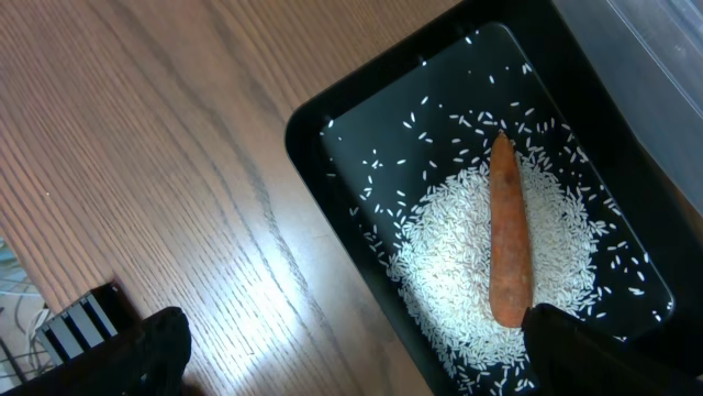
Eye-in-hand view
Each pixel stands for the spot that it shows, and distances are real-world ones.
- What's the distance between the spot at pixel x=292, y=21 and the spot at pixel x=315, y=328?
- about 9.2 in
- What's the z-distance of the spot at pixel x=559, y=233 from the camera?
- about 9.9 in
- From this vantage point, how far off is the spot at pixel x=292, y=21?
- about 10.4 in
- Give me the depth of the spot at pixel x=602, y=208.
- about 9.8 in
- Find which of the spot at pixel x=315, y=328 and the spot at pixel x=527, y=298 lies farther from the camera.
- the spot at pixel x=315, y=328
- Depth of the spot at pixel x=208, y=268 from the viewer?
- about 11.1 in
